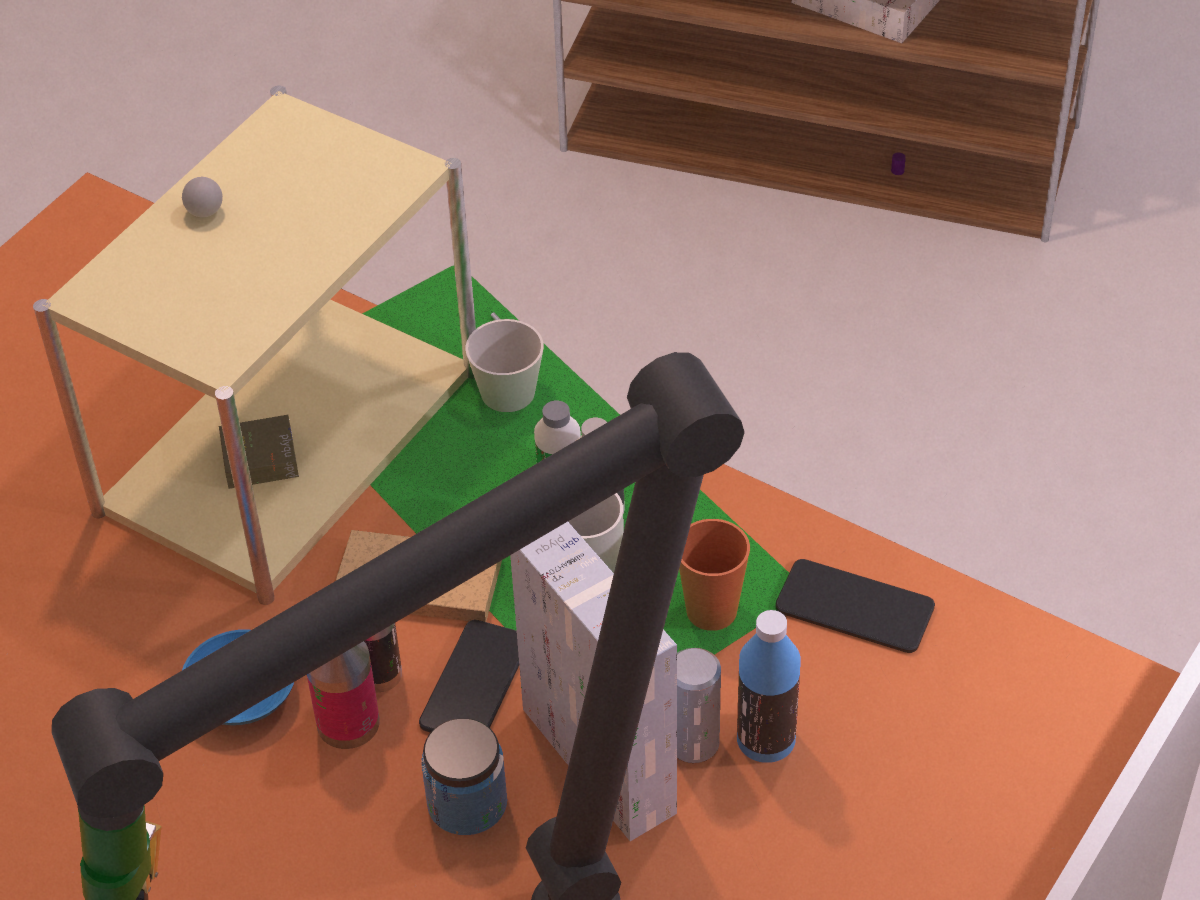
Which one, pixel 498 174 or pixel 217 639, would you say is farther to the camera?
pixel 498 174

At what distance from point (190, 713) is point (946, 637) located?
3.342ft

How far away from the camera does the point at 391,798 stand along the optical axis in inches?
96.42

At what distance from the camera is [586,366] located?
3727 mm

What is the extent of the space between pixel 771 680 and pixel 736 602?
0.682ft

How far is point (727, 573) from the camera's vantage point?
8.187 ft

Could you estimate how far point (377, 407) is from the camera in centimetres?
279.1

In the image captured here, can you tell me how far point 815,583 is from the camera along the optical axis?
2611 millimetres

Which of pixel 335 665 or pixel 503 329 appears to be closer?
pixel 335 665

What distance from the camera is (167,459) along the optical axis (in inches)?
108.04

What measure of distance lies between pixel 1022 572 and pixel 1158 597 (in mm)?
193

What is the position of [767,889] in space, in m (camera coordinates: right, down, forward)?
(0.165, 0.434, 2.367)

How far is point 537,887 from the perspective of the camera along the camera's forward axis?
92.00 inches

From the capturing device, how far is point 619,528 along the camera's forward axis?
257.3 centimetres

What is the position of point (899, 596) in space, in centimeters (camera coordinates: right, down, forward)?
(32.4, 15.9, 259.7)

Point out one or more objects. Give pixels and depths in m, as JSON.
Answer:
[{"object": "jar", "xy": [464, 777], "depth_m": 2.345}, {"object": "ball", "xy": [202, 197], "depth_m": 2.523}]

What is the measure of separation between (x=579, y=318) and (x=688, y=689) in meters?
1.50

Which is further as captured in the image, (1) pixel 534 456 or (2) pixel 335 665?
(1) pixel 534 456
